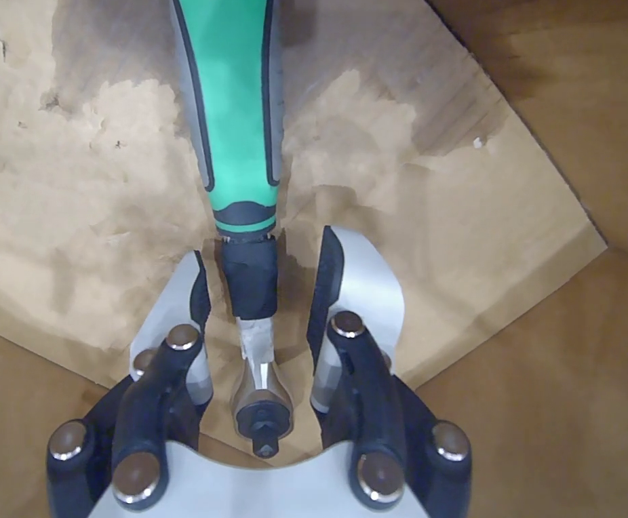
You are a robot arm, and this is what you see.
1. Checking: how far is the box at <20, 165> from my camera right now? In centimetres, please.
10 cm
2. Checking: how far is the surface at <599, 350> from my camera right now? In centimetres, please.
14 cm
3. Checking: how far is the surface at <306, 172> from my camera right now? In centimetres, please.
12 cm
